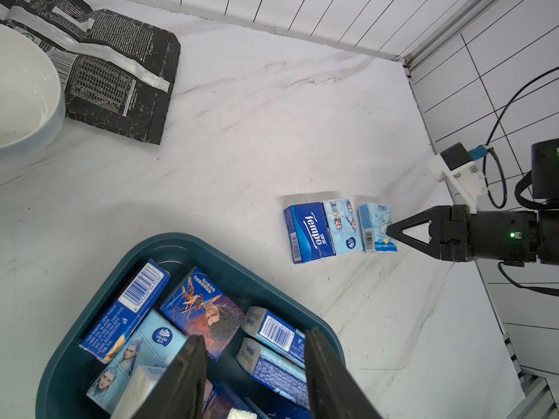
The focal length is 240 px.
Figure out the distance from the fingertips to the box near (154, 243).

0.142 metres

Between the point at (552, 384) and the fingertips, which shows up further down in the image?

the point at (552, 384)

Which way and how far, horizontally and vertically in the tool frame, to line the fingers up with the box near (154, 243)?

0.083 metres to the left, then 0.034 metres down

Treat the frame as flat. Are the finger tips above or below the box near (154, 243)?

below

